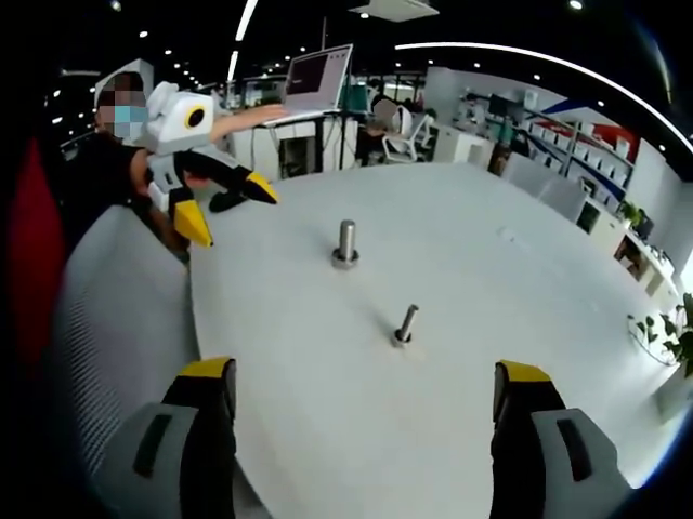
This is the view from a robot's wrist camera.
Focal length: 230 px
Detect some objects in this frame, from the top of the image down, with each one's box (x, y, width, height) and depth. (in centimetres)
laptop: [264, 44, 89, 83]; 59.9 cm
black computer monitor: [488, 94, 21, 24]; 267.9 cm
white office chair: [383, 107, 47, 56]; 211.4 cm
white office chair: [415, 116, 19, 34]; 301.9 cm
white desk: [226, 117, 131, 65]; 160.1 cm
white cabinet: [433, 125, 61, 45]; 286.0 cm
white desk: [192, 164, 483, 355]; 25.7 cm
silver metal bolt: [331, 221, 28, 49]; 30.4 cm
silver metal bolt: [392, 305, 27, 42]; 22.0 cm

